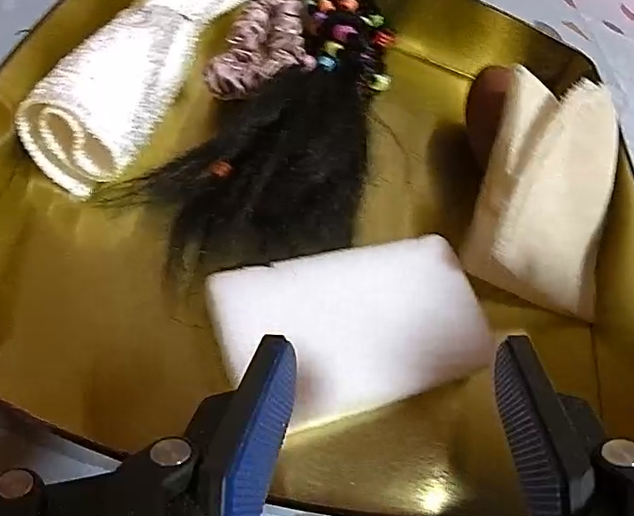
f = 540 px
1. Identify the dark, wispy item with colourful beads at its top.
It looks like a bunch of black hair or hair-like fibre.
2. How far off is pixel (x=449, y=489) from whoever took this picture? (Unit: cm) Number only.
18.5
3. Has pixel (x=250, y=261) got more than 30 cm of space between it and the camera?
No.
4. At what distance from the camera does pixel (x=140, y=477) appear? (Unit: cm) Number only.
7.6
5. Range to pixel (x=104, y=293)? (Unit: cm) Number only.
18.8
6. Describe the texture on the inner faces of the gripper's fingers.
Fine parallel ridges
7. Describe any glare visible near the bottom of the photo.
A bright spot of light reflects off the shiny gold surface near the bottom right.
